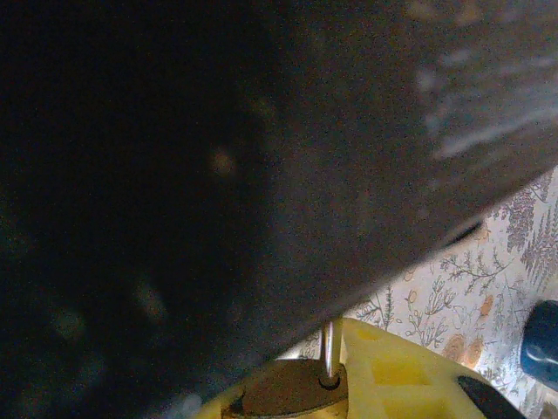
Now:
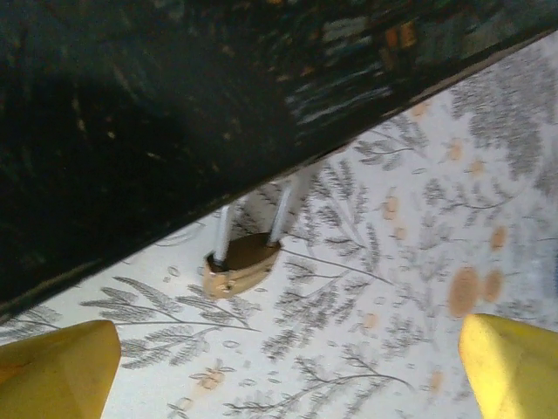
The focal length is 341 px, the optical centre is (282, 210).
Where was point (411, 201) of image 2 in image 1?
[428, 264]
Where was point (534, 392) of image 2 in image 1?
moved
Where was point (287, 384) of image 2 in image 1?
out of view
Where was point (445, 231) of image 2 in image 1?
[448, 297]
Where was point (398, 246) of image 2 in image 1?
[409, 310]
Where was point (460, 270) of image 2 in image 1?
[453, 337]
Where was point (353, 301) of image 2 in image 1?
hidden
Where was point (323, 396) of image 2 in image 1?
out of view
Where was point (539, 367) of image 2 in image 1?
moved
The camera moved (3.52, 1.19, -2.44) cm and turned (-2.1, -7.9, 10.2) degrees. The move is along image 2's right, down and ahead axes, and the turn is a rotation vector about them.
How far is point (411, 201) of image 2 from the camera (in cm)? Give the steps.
In image 1: (428, 264)
Lens distortion: small
With the camera's turn undone = (428, 264) rotated by (2.1, 7.9, -10.2) degrees = (493, 222)
Disparity in x = 493 - 411 = 82 px
Pixels from centre = 493 - 282 = 211 px
Depth = (focal length * move right - pixels from centre * move ahead) / disparity = (341 * 3.52 - 211 * (-2.44)) / 82 = (1200.32 - (-514.84)) / 82 = 1715.16 / 82 = 20.9 cm
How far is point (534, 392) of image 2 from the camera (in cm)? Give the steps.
In image 1: it moved, so can't triangulate
Depth by eye ≈ 6.7 cm
